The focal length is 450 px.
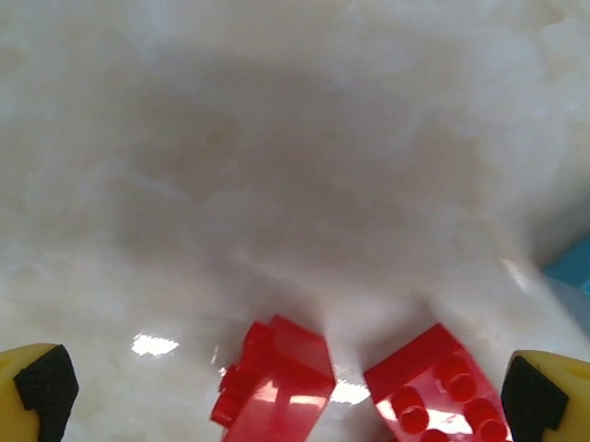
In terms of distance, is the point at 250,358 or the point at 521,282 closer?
the point at 250,358

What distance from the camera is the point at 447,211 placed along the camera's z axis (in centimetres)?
14.6

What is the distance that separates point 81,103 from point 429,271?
12.3 centimetres

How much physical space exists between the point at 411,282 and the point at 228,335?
0.203 feet

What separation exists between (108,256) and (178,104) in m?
0.054

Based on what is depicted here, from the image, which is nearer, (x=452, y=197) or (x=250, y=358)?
(x=250, y=358)

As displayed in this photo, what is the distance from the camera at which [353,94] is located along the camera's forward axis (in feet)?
0.462

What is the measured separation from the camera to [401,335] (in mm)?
150

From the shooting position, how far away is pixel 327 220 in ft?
0.476

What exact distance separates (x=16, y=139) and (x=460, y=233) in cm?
14.5

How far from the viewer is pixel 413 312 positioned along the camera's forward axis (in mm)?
149

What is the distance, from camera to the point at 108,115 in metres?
0.139

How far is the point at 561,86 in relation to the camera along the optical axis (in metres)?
0.142

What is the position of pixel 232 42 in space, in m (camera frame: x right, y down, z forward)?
(-0.019, -0.056, 0.138)

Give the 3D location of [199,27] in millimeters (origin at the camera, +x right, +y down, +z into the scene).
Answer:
(-30, -60, 137)

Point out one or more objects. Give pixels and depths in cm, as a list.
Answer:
- desk (268, 98): 14.0 cm
- small red lego (273, 399): 11.7 cm
- bigger red lego (441, 385): 13.2 cm

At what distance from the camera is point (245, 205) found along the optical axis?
0.472 feet
